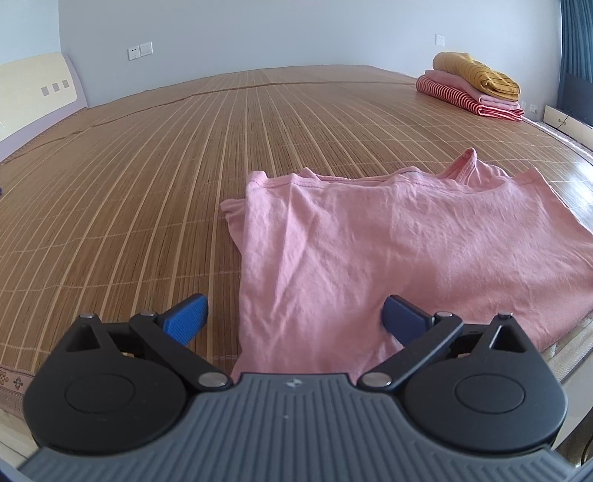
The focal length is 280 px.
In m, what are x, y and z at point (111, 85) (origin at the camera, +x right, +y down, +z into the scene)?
(-1.232, -0.991, 1.348)

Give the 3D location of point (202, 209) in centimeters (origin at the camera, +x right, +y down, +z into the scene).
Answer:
(-8.1, -2.2, 23.3)

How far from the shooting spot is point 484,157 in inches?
12.38

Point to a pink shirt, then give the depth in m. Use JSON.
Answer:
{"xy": [389, 241], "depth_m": 0.187}

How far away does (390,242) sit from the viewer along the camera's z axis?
0.19 meters

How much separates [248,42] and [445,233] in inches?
68.68

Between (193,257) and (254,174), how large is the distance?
3.54 inches

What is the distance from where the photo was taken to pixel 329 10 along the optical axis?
1.33 metres

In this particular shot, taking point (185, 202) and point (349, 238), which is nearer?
point (349, 238)

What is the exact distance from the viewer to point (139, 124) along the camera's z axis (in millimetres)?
544

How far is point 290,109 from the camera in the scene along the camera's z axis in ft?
1.53

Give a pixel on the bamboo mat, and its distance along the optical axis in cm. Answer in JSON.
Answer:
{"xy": [129, 193], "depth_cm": 26.5}

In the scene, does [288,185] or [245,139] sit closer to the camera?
[288,185]

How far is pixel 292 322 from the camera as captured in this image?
143mm

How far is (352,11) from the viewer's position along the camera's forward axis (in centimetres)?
134.9

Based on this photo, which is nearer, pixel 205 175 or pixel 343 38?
pixel 205 175

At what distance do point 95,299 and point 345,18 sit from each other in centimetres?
194.9

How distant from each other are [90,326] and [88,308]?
115 mm

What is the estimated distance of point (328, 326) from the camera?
0.14 meters
